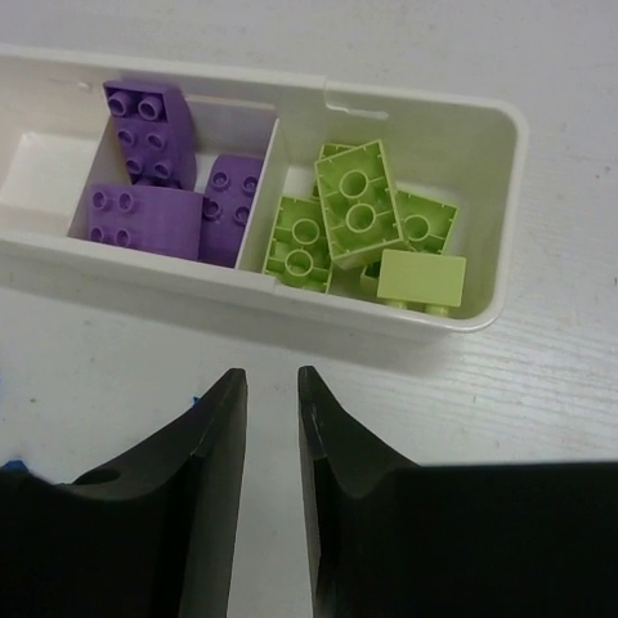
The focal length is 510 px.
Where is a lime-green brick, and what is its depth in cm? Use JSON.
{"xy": [357, 187], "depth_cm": 22.8}
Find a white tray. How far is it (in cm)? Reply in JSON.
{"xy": [5, 138], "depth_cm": 29.3}
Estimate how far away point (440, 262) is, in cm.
19.3
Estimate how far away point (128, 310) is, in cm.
27.0
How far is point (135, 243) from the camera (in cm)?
22.1
